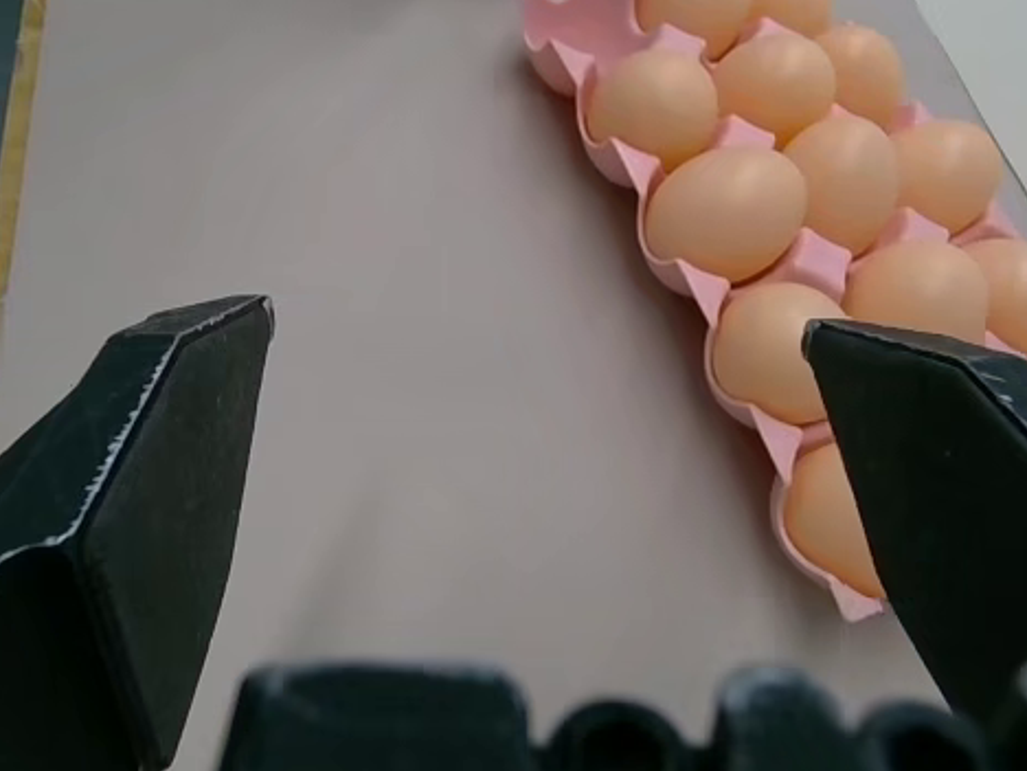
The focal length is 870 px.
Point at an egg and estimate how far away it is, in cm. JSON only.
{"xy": [725, 214], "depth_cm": 24.3}
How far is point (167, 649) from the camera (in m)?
0.069
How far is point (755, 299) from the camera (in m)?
0.235
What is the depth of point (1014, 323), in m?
0.260
